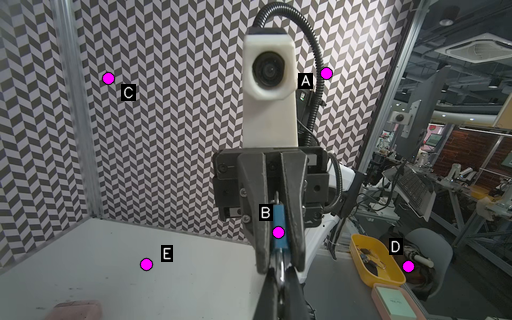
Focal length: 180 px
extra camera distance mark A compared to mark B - 0.499 meters.
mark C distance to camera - 0.581 meters.
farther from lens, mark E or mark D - Mark D.
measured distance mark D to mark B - 1.204 meters.
